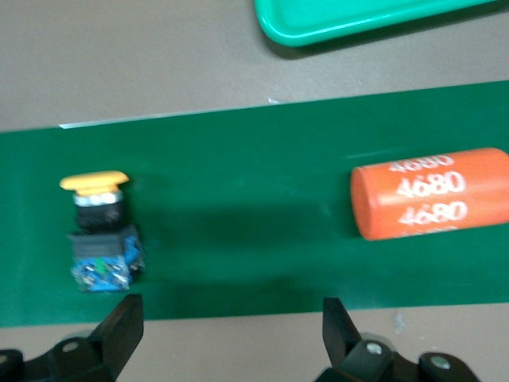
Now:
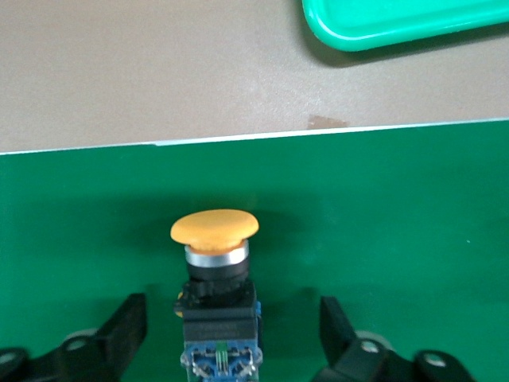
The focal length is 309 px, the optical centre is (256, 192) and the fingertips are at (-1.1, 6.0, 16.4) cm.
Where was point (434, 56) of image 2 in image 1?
[370, 48]
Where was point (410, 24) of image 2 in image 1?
[342, 23]
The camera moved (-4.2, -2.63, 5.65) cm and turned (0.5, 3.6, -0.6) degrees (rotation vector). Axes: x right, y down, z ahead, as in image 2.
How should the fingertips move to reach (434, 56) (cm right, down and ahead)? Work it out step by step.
In image 1: (370, 48)
Lens distortion: small
With the camera's turn undone = (370, 48) rotated by (-0.5, -3.6, 0.6) degrees = (349, 55)
Disparity in x = 349 − 434 = -85 px
Pixels from centre = 349 − 256 = 93 px
Depth = (focal length × move right − pixels from centre × move ahead) / disparity = (309 × (-4.2) − 93 × 5.65) / (-85) = (-1297.8 − 525.45) / (-85) = -1823.25 / (-85) = 21.4 cm
Right of the camera ≈ 12.5 cm
Down from the camera ≈ -9.5 cm
Offset = (right, down, depth) − fingertips = (12.5, -9.5, 21.4) − (-1.1, 6.0, 16.4) = (13.6, -15.5, 5.0) cm
Would the fingertips close on that exact spot? no
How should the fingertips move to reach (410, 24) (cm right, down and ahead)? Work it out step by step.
In image 1: (342, 23)
Lens distortion: small
With the camera's turn undone = (342, 23) rotated by (-0.5, -3.6, 0.6) degrees = (323, 30)
Disparity in x = 323 − 410 = -87 px
Pixels from centre = 323 − 256 = 67 px
Depth = (focal length × move right − pixels from centre × move ahead) / disparity = (309 × (-4.2) − 67 × 5.65) / (-87) = (-1297.8 − 378.55) / (-87) = -1676.35 / (-87) = 19.3 cm
Right of the camera ≈ 9.8 cm
Down from the camera ≈ -10.6 cm
Offset = (right, down, depth) − fingertips = (9.8, -10.6, 19.3) − (-1.1, 6.0, 16.4) = (10.9, -16.6, 2.9) cm
Would the fingertips close on that exact spot? no
